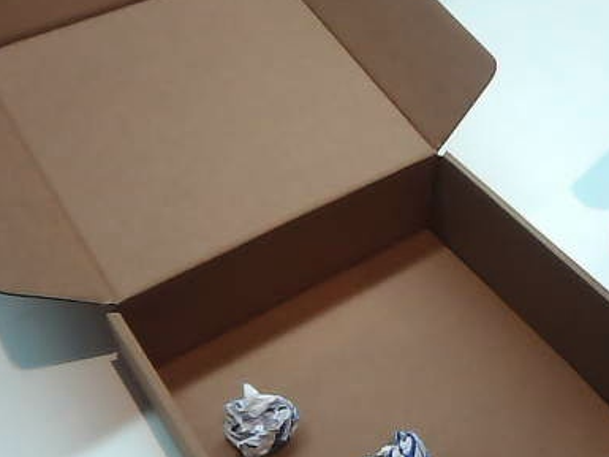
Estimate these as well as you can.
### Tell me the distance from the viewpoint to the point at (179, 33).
about 17.3 in

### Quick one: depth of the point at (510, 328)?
about 15.5 in

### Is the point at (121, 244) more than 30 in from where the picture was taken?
no

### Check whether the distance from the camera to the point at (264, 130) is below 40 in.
yes

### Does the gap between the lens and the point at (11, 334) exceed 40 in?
no

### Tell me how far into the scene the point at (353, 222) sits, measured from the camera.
about 15.7 in

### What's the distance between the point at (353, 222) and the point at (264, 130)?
about 2.8 in

